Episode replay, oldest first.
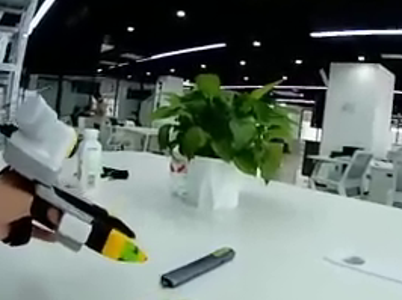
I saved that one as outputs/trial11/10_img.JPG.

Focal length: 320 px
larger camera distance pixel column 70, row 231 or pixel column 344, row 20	pixel column 344, row 20
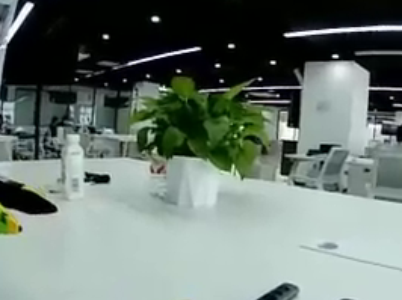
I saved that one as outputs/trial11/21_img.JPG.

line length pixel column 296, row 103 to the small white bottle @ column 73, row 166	5.29 m
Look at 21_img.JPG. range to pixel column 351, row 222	0.68 m
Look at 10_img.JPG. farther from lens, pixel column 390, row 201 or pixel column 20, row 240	pixel column 390, row 201
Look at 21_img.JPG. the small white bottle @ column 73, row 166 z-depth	0.79 m
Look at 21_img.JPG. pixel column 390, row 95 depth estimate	4.95 m
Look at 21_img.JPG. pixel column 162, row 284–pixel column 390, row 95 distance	5.84 m
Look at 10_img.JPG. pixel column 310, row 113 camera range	5.11 m
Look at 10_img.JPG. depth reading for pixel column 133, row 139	5.87 m
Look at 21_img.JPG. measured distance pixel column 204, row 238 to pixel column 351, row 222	0.37 m
